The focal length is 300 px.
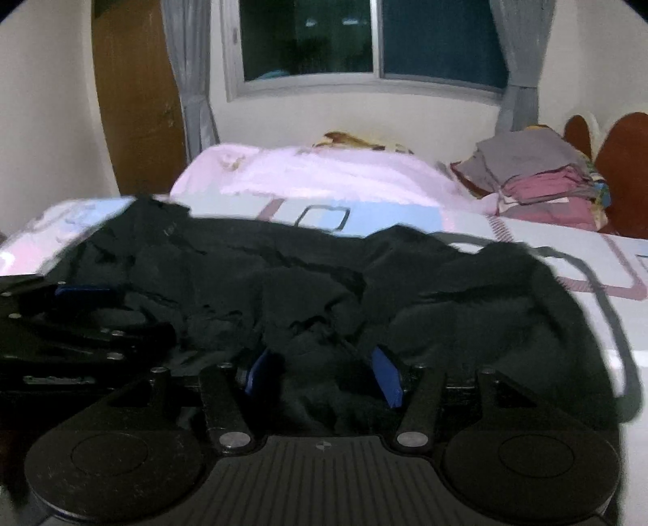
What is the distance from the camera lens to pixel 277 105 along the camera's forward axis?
1.542m

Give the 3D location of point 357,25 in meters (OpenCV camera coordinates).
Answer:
(0.193, -1.392, 1.228)

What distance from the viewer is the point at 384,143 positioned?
1.354 metres

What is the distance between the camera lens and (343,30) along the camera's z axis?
4.147ft

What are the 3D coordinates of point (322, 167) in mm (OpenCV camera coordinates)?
(1, -239, 630)

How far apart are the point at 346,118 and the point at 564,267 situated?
1.530 meters

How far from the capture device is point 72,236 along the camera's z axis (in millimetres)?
429

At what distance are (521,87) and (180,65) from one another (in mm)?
1911

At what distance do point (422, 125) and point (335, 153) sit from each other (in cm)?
107.3

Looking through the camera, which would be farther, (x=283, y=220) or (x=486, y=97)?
(x=486, y=97)

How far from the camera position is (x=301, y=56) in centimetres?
139.5

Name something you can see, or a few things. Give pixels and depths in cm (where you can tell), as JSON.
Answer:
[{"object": "brown scalloped headboard", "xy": [624, 150]}, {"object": "sheet", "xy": [527, 235], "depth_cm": 35.4}, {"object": "pink blanket", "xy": [316, 178], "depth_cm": 59.7}, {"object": "wooden door", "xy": [138, 101], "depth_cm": 155.4}]

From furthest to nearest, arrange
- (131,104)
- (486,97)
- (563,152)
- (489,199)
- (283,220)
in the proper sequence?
1. (131,104)
2. (486,97)
3. (563,152)
4. (489,199)
5. (283,220)

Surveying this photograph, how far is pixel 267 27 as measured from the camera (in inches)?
50.90

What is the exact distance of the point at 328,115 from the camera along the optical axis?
60.56 inches

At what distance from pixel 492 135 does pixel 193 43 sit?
1804mm

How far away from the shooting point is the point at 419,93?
1.382m

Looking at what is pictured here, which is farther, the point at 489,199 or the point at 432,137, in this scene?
the point at 432,137
